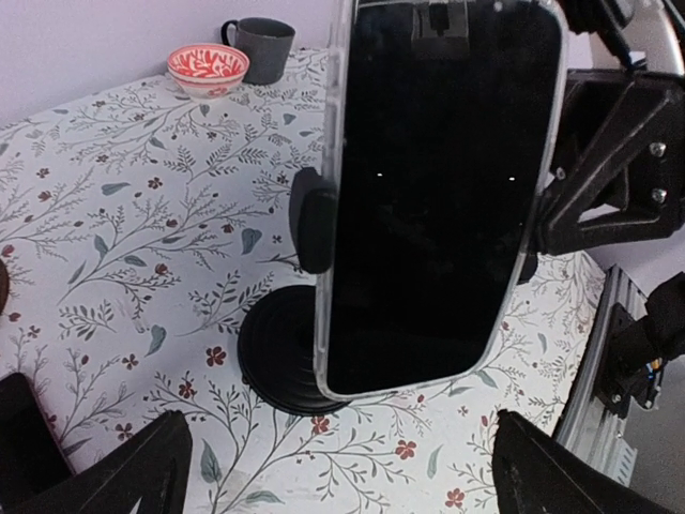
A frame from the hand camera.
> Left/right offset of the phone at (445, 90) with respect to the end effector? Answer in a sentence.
The sideways correction needed to align the end effector with the phone at (445, 90) is 2.7 cm to the right.
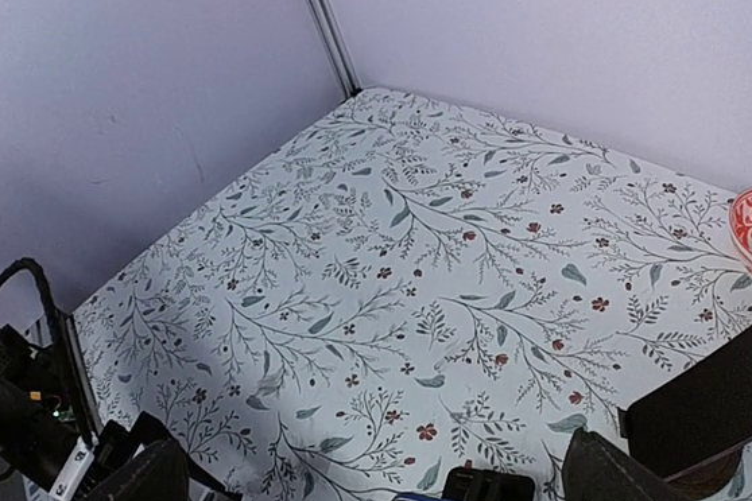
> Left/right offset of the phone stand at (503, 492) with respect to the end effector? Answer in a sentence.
The sideways correction needed to align the end effector with the phone stand at (503, 492) is 9.5 cm to the right.
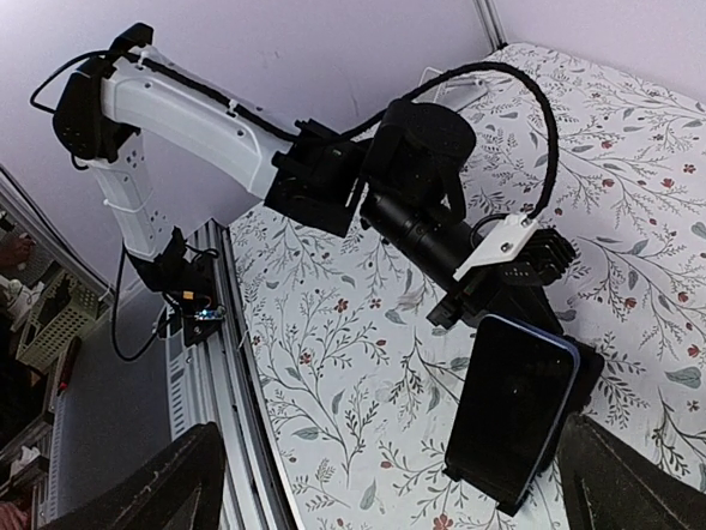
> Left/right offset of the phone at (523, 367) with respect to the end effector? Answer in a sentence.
The sideways correction needed to align the end effector with the phone at (523, 367) is 8.4 cm to the right.
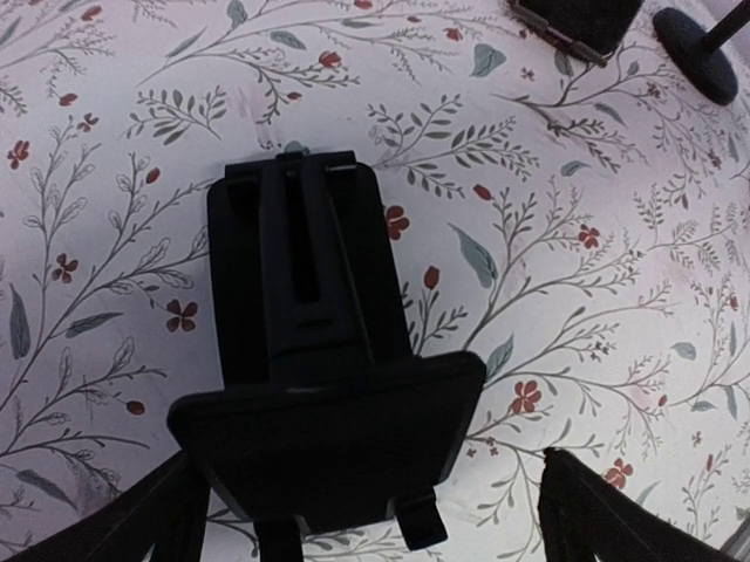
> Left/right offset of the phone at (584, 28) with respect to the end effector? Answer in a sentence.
The sideways correction needed to align the end effector with the phone at (584, 28) is 12.9 cm to the right.
